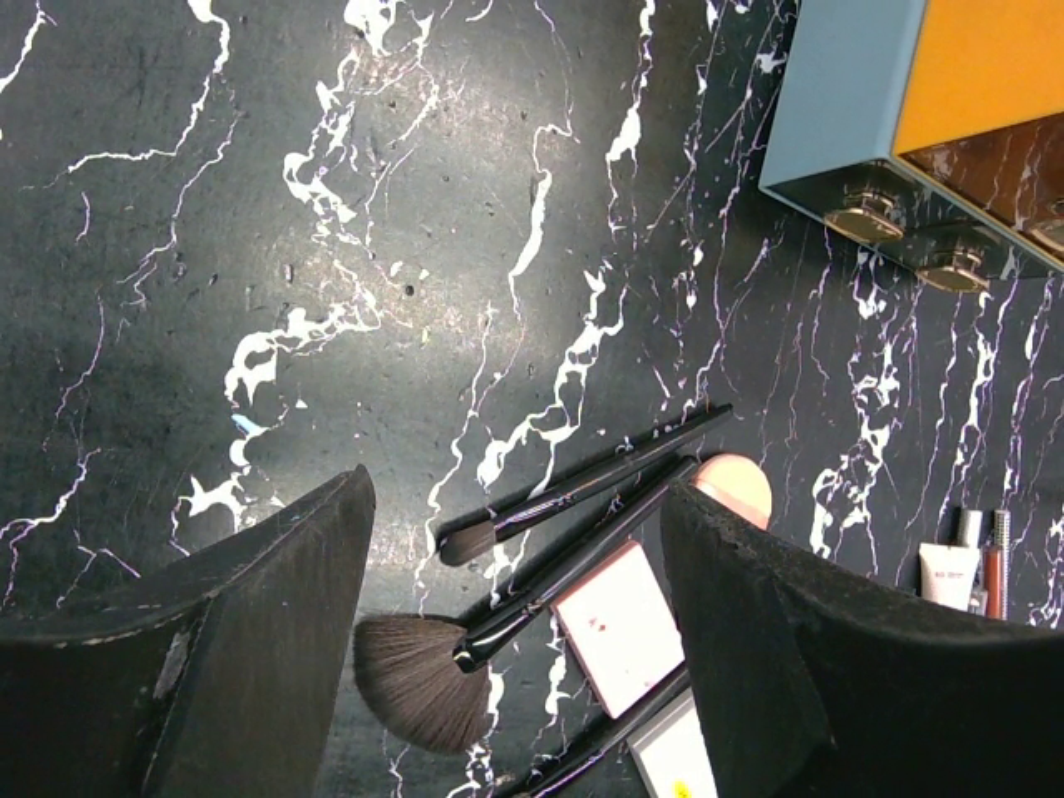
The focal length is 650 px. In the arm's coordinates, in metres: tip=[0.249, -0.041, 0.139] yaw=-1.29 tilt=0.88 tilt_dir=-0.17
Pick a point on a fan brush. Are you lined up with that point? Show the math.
Fan brush: at (419, 665)
Where the gripper would land, going straight down: (369, 421)
Gap right in the picture ≈ 0.016 m
Gap up in the picture ≈ -0.103 m
Picture right, in the arm's axes = (cos(yaw), sin(yaw)) = (cos(-1.29), sin(-1.29)) = (0.277, -0.961)
Picture up, in the arm's axes = (-sin(yaw), cos(yaw)) = (0.961, 0.277)
Move = gap right × picture right + gap up × picture up = 0.016 × (0.277, -0.961) + (-0.103) × (0.961, 0.277) = (-0.095, -0.044) m
Target = tip + move = (0.249, -0.041) + (-0.095, -0.044) = (0.154, -0.085) m
Length of the move = √((-0.095)² + (-0.044)²) = 0.105 m
Lined up (within 0.02 m)? 0.105 ≥ 0.02, so no
